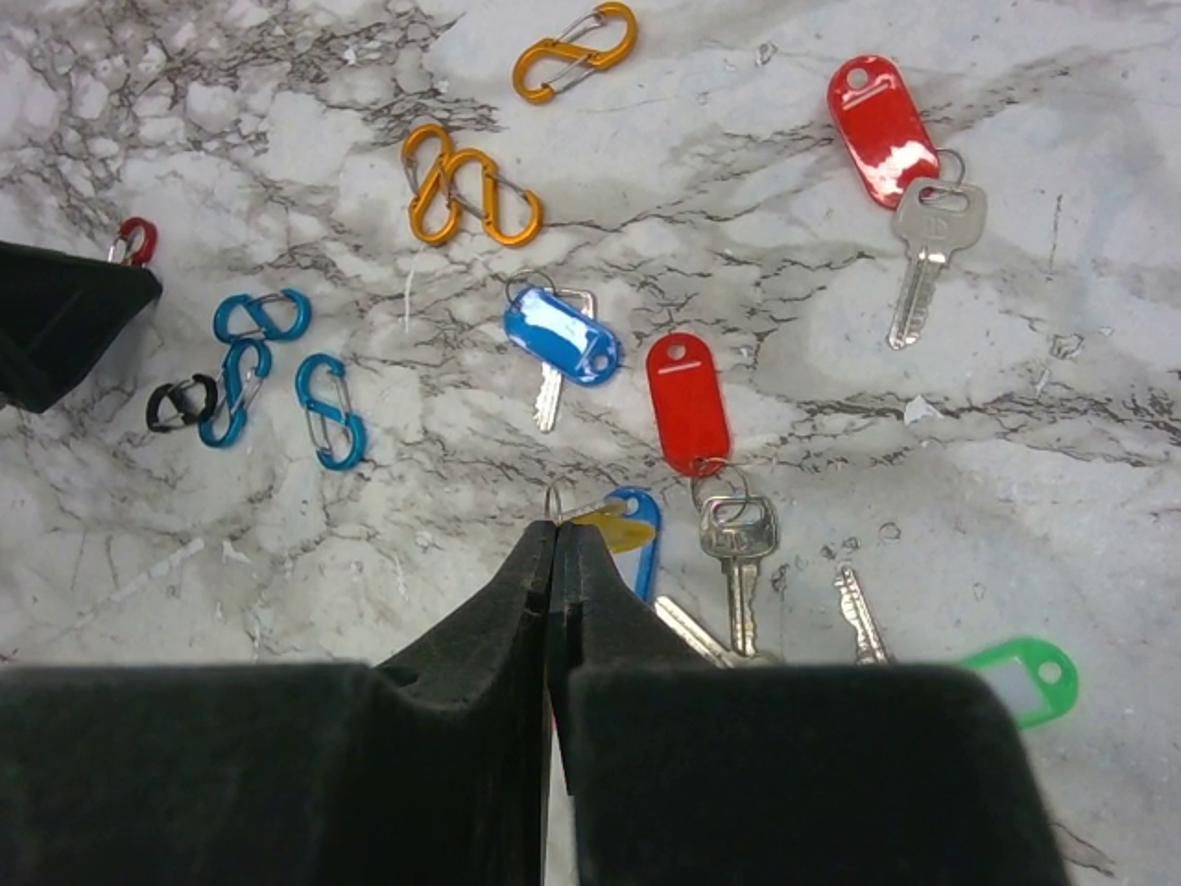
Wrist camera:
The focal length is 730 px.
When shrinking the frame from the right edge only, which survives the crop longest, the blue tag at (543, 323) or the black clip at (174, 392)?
The black clip.
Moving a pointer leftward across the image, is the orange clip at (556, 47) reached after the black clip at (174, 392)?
No.
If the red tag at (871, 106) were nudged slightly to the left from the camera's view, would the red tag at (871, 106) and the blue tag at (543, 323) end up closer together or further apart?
Closer together.
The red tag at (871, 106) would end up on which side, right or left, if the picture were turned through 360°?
Right.
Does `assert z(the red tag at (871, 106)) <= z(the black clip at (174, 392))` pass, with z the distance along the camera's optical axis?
Yes.
